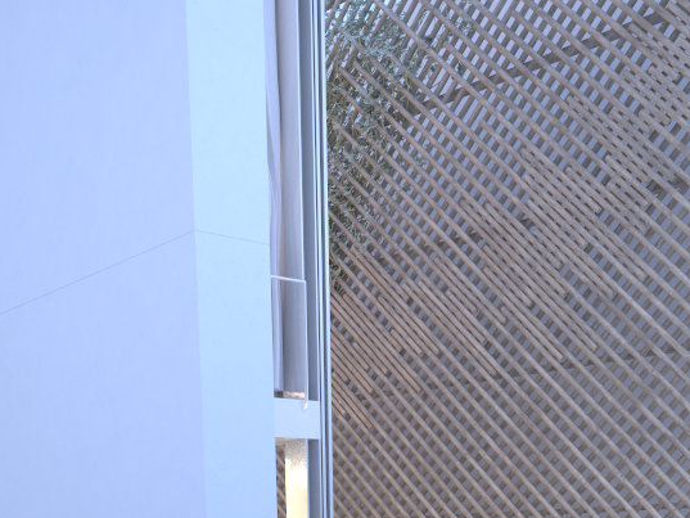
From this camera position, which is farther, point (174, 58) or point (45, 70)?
point (45, 70)

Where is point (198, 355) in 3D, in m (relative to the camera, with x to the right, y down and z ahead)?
(-0.29, 0.17, 2.27)

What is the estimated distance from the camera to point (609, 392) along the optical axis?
19.6 ft

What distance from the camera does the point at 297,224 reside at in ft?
16.8

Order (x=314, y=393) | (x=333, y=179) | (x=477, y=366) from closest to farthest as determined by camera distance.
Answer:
1. (x=314, y=393)
2. (x=477, y=366)
3. (x=333, y=179)

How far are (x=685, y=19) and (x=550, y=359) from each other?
1.59 m

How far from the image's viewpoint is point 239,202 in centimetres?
241

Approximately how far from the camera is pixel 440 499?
652cm

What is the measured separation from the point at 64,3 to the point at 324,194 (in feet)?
8.31

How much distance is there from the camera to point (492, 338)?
6498mm

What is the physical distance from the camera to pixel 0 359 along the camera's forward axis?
293cm

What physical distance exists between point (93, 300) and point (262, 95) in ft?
1.83

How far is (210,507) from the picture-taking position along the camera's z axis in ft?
7.21

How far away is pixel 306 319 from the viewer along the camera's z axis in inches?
197

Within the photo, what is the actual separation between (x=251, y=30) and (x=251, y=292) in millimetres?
495

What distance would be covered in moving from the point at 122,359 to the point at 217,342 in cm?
30

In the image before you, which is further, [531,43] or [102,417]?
[531,43]

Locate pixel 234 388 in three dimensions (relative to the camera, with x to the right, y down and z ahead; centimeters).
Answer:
(-23, 24, 230)

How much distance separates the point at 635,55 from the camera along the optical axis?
770cm

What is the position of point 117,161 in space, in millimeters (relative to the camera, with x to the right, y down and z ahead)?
(-489, -195, 2557)

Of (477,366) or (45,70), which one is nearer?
(45,70)

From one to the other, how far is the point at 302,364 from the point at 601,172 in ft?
11.1

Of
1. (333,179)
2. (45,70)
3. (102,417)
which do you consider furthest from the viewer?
(333,179)
